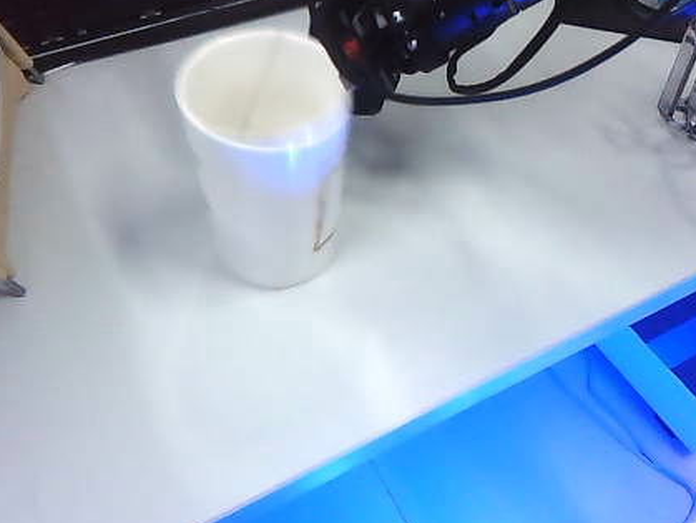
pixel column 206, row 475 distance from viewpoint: 37 centimetres
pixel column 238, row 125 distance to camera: 39 centimetres
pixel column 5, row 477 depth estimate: 37 centimetres
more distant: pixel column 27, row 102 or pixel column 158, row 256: Pixel column 27, row 102
